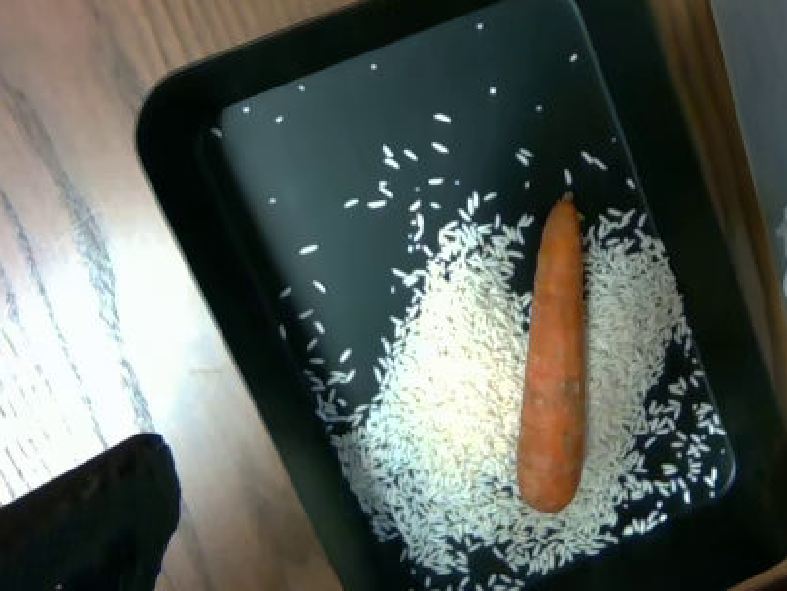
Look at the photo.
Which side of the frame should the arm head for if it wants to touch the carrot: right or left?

right

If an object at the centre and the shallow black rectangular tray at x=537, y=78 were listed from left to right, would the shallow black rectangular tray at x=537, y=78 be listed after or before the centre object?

after

